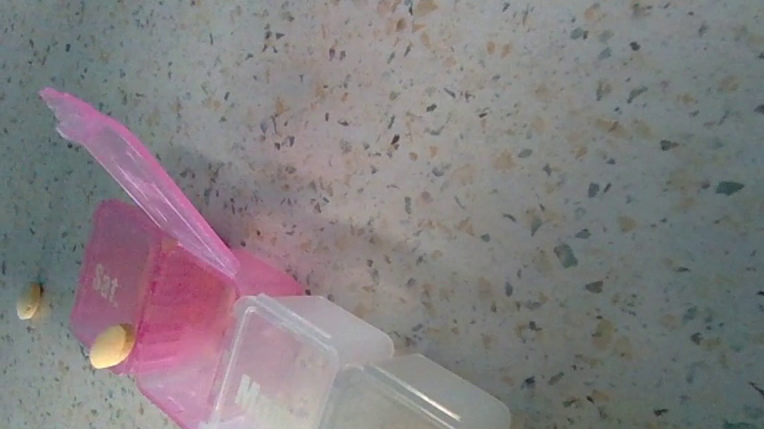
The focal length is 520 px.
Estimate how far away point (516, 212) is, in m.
0.100
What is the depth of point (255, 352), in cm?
10.2
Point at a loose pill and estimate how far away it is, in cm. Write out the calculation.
Location: (27, 303)
Edges: (29, 284), (29, 319)
Size in the image = 319 - 284 = 35 px
Physical size ~ 1.3 cm
Distance from the camera = focal length * physical size / size in the image = 520 * 1.3 / 35 = 19.3 cm
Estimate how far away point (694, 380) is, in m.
0.086
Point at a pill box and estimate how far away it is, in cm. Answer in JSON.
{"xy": [335, 408], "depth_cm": 9.3}
